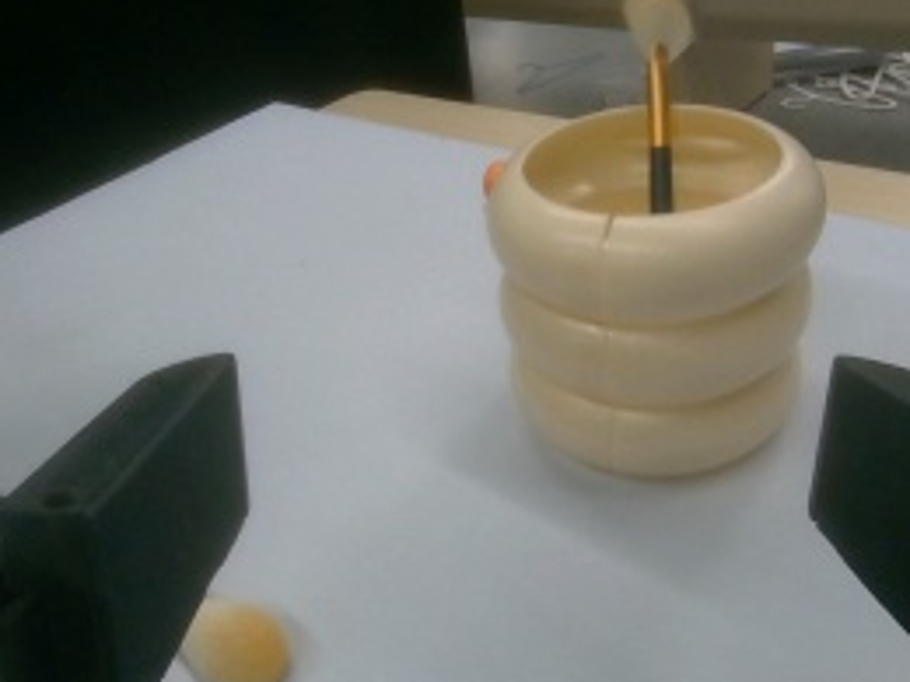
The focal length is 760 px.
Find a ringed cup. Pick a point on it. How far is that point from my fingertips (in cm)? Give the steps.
Where the fingertips would meet: pixel (517, 401), depth ≈ 11.2 cm
Ringed cup: pixel (659, 281), depth ≈ 20.5 cm
Forward = object depth - fingertip depth = 20.5 - 11.2 = 9.3 cm
Right of the fingertips ≈ 4.6 cm
Down from the fingertips ≈ -2.5 cm
Total distance = sqrt(forward^2 + right^2 + down^2) = sqrt(9.3^2 + 4.6^2 + (-2.5)^2) = 10.7 cm
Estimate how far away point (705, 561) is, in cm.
23.3
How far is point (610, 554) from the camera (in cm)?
24.1
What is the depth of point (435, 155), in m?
0.505
